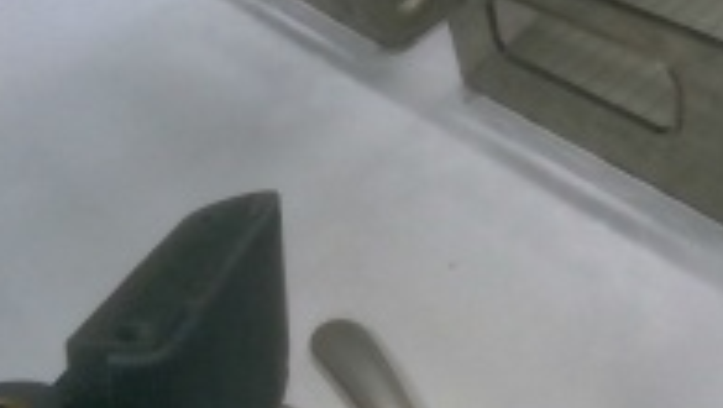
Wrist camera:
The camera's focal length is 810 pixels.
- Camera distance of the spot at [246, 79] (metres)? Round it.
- 0.39 metres.
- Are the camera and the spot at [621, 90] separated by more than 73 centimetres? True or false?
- False.
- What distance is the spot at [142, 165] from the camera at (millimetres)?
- 367 millimetres.
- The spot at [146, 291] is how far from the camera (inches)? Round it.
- 3 inches.
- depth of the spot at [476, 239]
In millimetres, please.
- 287 millimetres.
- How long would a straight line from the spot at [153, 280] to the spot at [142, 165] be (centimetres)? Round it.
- 30 centimetres.
